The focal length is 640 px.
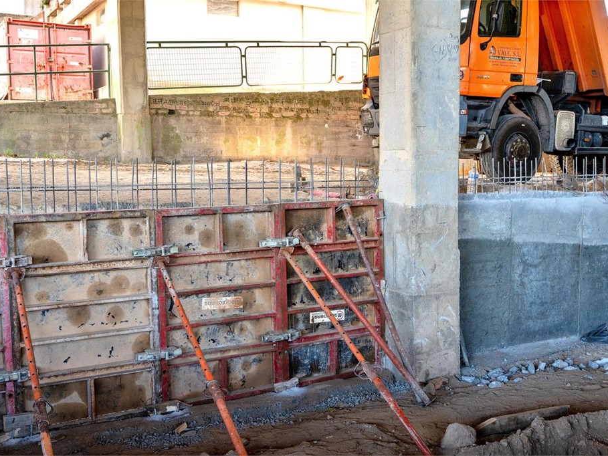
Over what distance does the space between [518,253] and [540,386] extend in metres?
1.76

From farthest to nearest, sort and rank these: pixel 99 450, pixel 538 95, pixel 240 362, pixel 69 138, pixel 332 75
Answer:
pixel 332 75 > pixel 69 138 > pixel 538 95 > pixel 240 362 > pixel 99 450

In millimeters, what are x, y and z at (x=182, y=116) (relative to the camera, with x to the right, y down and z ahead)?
(-2897, -2651, 15171)

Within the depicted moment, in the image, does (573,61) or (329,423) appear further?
(573,61)

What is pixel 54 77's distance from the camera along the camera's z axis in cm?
1759

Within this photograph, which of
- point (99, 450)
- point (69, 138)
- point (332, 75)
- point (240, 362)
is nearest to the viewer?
point (99, 450)

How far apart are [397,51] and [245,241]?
8.67 ft

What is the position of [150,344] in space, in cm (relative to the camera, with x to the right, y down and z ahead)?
(-156, 118, 645)

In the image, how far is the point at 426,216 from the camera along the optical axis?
7039mm

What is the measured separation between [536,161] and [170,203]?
6489mm

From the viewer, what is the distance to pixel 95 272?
6.22 meters

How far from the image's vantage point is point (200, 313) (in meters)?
6.65

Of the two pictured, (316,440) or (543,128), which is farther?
(543,128)

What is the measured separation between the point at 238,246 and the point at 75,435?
2400mm

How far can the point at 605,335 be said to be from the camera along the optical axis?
29.1 ft

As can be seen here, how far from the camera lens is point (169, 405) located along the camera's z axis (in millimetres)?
6349

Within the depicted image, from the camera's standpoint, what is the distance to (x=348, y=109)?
656 inches

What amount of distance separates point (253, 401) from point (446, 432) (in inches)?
79.2

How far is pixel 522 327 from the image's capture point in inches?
331

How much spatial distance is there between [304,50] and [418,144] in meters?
13.8

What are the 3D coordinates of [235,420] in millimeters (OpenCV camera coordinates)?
(-687, 1920, 6355)

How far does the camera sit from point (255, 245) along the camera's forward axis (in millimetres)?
6876
